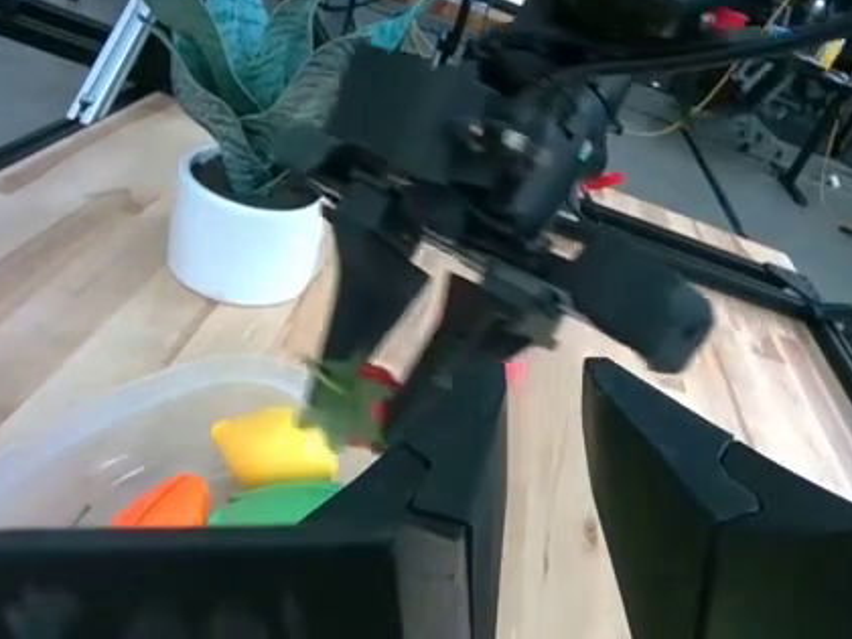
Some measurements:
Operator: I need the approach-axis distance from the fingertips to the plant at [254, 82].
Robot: approximately 12 inches
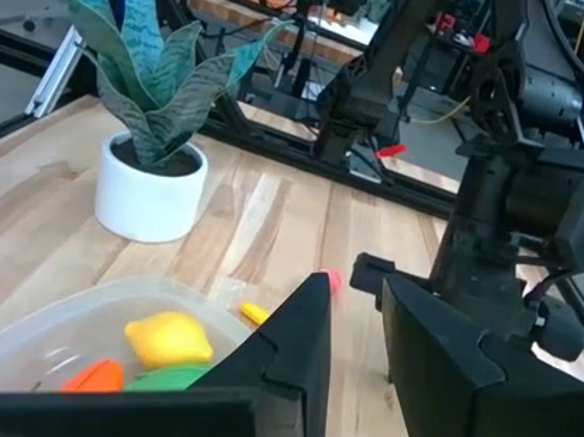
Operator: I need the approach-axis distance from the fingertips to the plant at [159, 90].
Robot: approximately 12 inches
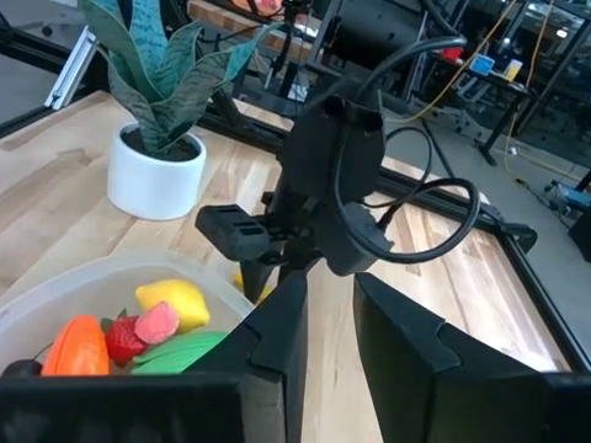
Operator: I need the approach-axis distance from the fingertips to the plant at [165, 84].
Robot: approximately 12 inches
